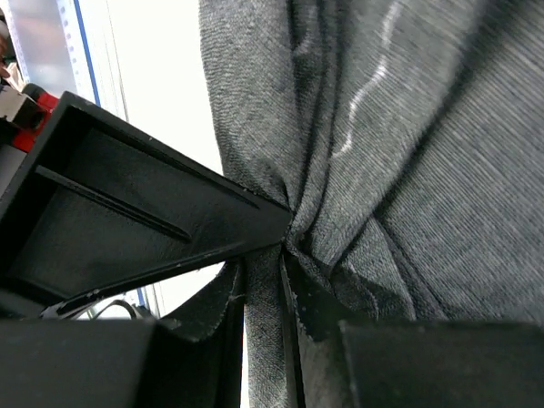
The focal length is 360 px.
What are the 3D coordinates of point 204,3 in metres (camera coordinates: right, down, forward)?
(-0.022, -0.065, 0.114)

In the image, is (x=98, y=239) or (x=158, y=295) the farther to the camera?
(x=158, y=295)

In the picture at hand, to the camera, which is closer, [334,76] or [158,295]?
[334,76]

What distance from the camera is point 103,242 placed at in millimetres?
111

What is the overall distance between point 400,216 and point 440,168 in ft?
0.06

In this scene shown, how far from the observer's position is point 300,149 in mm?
122

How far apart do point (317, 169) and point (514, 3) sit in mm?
67

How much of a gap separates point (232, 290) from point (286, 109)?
0.06 meters

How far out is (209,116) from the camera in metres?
0.18

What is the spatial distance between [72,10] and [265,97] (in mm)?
288

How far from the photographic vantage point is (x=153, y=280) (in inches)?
4.38

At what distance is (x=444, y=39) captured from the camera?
0.08m

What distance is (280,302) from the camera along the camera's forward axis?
0.14 meters

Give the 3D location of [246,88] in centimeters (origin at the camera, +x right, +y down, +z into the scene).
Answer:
(-0.9, -3.9, 12.1)

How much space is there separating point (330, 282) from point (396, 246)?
29 mm

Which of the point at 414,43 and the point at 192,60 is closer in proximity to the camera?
the point at 414,43

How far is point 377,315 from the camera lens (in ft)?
0.37

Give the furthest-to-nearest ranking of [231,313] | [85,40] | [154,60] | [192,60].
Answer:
1. [85,40]
2. [154,60]
3. [192,60]
4. [231,313]

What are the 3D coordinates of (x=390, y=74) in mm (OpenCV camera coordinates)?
(32, -35, 98)

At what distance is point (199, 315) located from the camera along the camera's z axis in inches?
3.30

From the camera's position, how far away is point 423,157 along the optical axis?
0.10m

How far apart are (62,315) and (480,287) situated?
0.12m

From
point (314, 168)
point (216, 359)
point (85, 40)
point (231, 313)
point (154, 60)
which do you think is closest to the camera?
point (216, 359)
